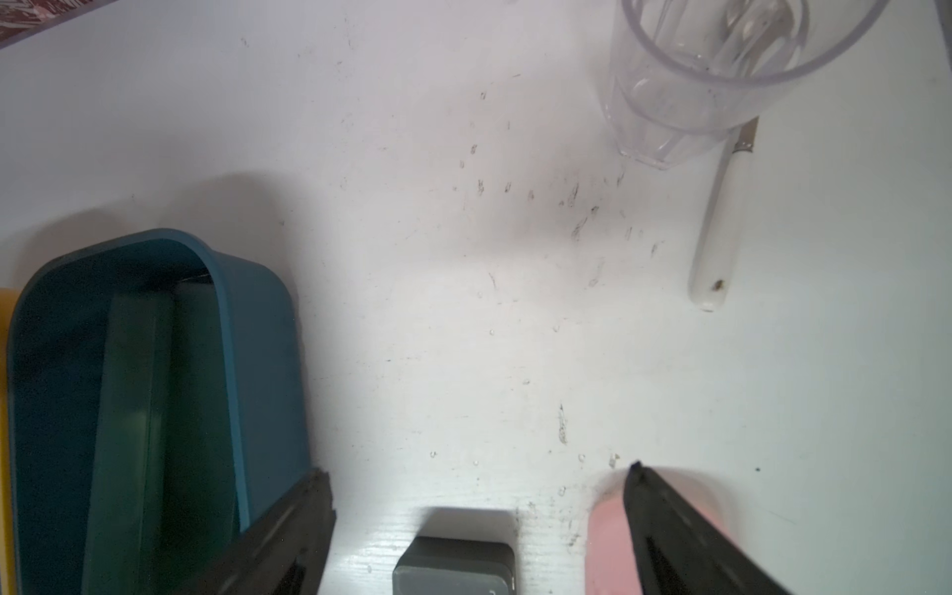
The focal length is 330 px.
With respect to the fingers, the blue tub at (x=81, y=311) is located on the left.
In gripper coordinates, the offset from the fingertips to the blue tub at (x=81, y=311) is 268 mm left, 21 mm down and 131 mm forward.
